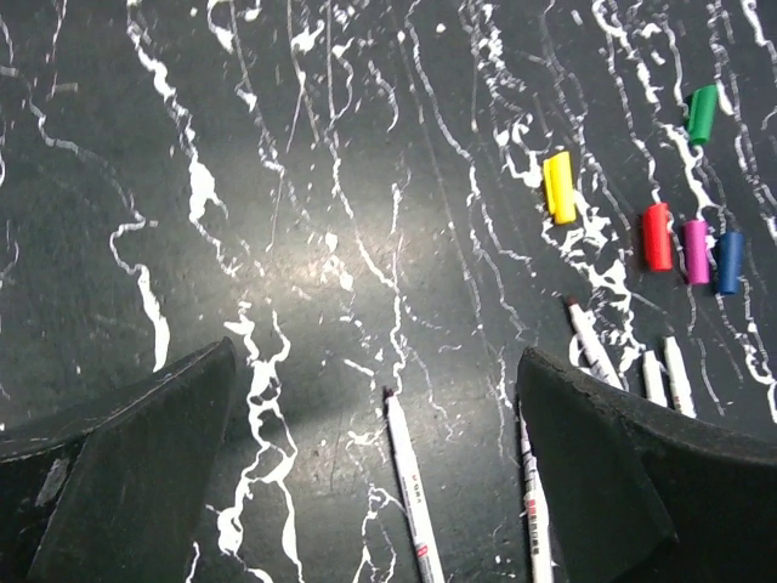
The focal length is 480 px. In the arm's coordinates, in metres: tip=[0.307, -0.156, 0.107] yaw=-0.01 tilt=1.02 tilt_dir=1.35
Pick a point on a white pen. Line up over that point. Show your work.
White pen: pixel (406, 460)
Where the gripper would land: (316, 352)
Error right in the image ≈ 0.046 m
Error up in the image ≈ -0.054 m
Image right, in the arm's axes = (cos(yaw), sin(yaw)) = (cos(-0.01), sin(-0.01)) = (1.000, -0.010)
Image up, in the arm's axes = (-sin(yaw), cos(yaw)) = (0.010, 1.000)
Move = error right × image right + error up × image up = 0.046 × (1.000, -0.010) + (-0.054) × (0.010, 1.000) = (0.045, -0.054) m
New position = tip + move = (0.307, -0.156) + (0.045, -0.054) = (0.352, -0.210) m
Length of the move = √(0.045² + (-0.054)²) = 0.070 m
Already lined up (within 0.02 m)? 0.070 ≥ 0.02, so no
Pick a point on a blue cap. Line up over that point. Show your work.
Blue cap: pixel (732, 242)
Where the gripper would land: (316, 352)
Error right in the image ≈ 0.280 m
Error up in the image ≈ 0.075 m
Image right, in the arm's axes = (cos(yaw), sin(yaw)) = (cos(-0.01), sin(-0.01)) = (1.000, -0.010)
Image up, in the arm's axes = (-sin(yaw), cos(yaw)) = (0.010, 1.000)
Move = error right × image right + error up × image up = 0.280 × (1.000, -0.010) + 0.075 × (0.010, 1.000) = (0.281, 0.072) m
New position = tip + move = (0.307, -0.156) + (0.281, 0.072) = (0.588, -0.084) m
Length of the move = √(0.281² + 0.072²) = 0.290 m
Already lined up (within 0.02 m)? 0.290 ≥ 0.02, so no
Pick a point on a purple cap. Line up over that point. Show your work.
Purple cap: pixel (697, 264)
Where the gripper would land: (316, 352)
Error right in the image ≈ 0.248 m
Error up in the image ≈ 0.058 m
Image right, in the arm's axes = (cos(yaw), sin(yaw)) = (cos(-0.01), sin(-0.01)) = (1.000, -0.010)
Image up, in the arm's axes = (-sin(yaw), cos(yaw)) = (0.010, 1.000)
Move = error right × image right + error up × image up = 0.248 × (1.000, -0.010) + 0.058 × (0.010, 1.000) = (0.249, 0.056) m
New position = tip + move = (0.307, -0.156) + (0.249, 0.056) = (0.556, -0.100) m
Length of the move = √(0.249² + 0.056²) = 0.255 m
Already lined up (within 0.02 m)? 0.255 ≥ 0.02, so no
